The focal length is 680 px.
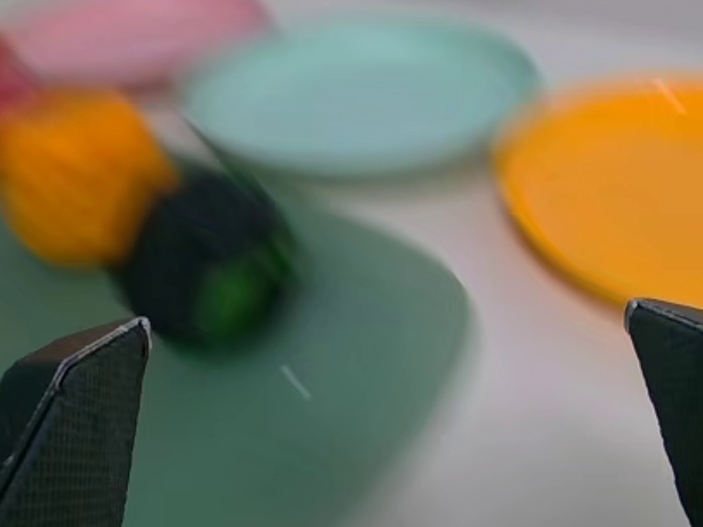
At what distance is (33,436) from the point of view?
6.3 cm

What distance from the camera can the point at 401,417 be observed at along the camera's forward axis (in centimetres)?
20.6

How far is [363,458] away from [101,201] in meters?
0.138

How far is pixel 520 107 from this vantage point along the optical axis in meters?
0.345

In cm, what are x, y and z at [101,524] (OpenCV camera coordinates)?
(-2.9, 3.0, 7.6)

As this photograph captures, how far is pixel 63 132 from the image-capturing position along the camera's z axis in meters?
0.248

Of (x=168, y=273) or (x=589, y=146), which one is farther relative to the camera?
(x=589, y=146)

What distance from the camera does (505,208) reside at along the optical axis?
30.0 centimetres

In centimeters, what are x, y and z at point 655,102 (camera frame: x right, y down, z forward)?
(15.5, -8.2, 35.9)

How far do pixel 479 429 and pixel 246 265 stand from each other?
3.38 inches

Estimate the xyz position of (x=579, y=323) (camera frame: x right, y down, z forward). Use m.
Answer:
(0.079, 0.021, 0.241)

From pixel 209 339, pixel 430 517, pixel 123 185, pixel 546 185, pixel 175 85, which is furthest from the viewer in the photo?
pixel 175 85

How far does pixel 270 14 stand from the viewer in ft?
1.821

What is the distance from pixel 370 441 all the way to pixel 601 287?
0.100m

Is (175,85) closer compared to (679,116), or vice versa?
(679,116)

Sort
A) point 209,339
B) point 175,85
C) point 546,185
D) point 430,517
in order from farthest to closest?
point 175,85 → point 546,185 → point 209,339 → point 430,517

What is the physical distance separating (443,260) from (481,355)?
5.4cm

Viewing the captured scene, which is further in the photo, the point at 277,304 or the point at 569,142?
the point at 569,142

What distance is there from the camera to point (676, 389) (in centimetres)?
8.9

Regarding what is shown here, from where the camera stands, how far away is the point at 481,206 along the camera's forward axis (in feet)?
0.994

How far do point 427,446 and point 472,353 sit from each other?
1.69 inches

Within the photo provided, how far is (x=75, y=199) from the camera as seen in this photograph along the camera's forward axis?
246 mm

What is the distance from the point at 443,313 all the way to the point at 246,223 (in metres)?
0.080
